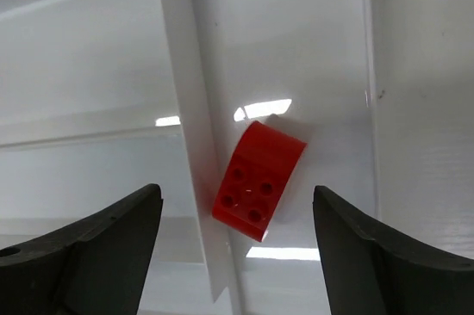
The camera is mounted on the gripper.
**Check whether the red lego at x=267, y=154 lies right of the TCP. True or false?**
true

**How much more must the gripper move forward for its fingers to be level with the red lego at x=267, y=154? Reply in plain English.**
Counting only the direction the gripper points, the red lego at x=267, y=154 is ahead of the jaw tips by 0.027 metres.

